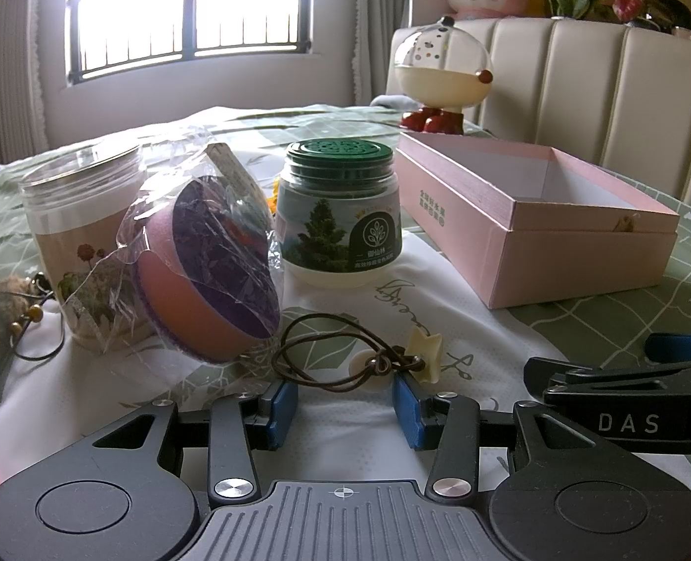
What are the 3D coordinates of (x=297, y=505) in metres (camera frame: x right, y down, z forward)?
(-0.009, 0.040, 0.058)

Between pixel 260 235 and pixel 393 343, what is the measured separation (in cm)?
8.2

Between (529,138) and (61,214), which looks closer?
(61,214)

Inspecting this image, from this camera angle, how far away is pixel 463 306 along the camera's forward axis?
21.0 cm

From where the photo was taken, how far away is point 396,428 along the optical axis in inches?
5.31

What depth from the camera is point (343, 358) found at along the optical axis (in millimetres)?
170

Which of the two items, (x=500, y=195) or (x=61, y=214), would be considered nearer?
(x=61, y=214)

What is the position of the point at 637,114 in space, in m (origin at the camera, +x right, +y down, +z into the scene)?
(0.514, -0.299, 0.451)

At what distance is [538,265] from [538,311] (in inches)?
1.21

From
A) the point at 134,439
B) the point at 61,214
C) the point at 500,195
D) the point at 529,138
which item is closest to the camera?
the point at 134,439

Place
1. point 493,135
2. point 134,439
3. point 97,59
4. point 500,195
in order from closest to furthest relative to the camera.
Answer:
1. point 134,439
2. point 500,195
3. point 493,135
4. point 97,59

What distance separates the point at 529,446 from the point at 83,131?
7.193 feet

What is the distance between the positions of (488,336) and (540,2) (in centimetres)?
140.3

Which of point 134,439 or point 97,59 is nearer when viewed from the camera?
point 134,439

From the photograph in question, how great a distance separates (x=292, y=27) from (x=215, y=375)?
2.185 meters

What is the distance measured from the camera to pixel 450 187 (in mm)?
241

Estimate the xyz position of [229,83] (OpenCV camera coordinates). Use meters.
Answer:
(-0.625, -1.070, 1.731)

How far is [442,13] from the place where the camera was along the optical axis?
1.127 meters

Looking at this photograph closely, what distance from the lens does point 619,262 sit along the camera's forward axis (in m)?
0.213

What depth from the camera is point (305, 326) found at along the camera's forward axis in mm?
191

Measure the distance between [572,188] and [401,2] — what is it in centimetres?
192.6

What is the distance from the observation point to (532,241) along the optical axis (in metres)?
0.188

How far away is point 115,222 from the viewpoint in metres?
0.149
